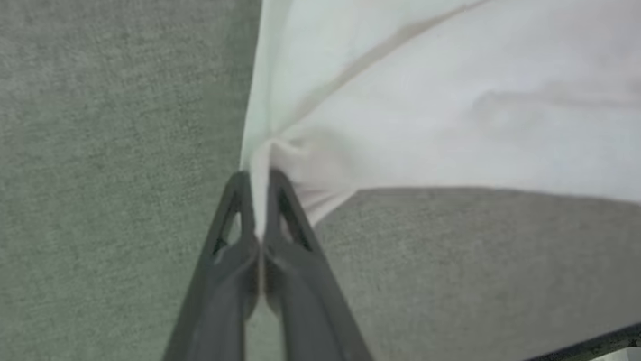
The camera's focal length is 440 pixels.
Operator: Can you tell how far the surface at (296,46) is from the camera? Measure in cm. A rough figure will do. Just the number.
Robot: 11
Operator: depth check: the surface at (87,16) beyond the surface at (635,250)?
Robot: No
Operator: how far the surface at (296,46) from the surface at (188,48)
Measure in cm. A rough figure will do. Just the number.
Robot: 3
